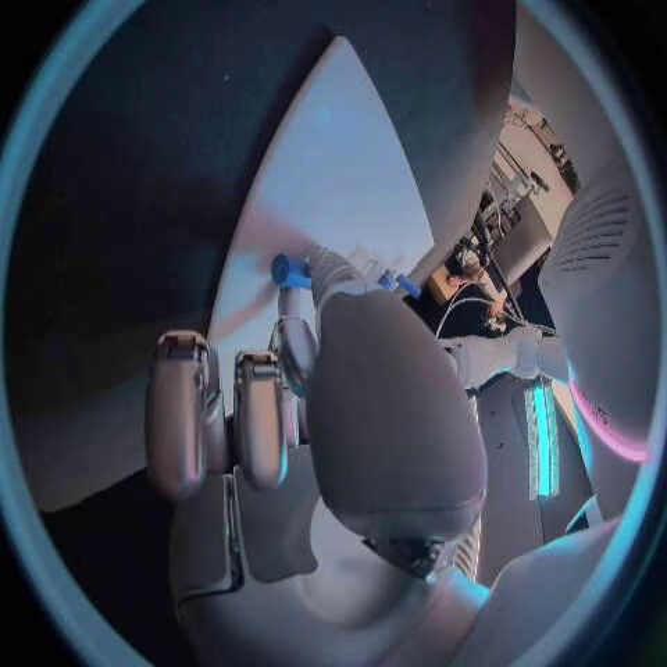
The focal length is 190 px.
(1) What's nearer the camera in this picture, point (400, 213) or point (412, 249)?
Solution: point (400, 213)
(2) what depth is point (314, 153) at
In inches, please.
Solution: 2.7 in
(3) how far away is point (384, 214) from point (256, 182)
In inches, please.
Solution: 4.5 in
(4) Need depth of point (384, 214) from the camera. In inches, please.
Solution: 5.6 in
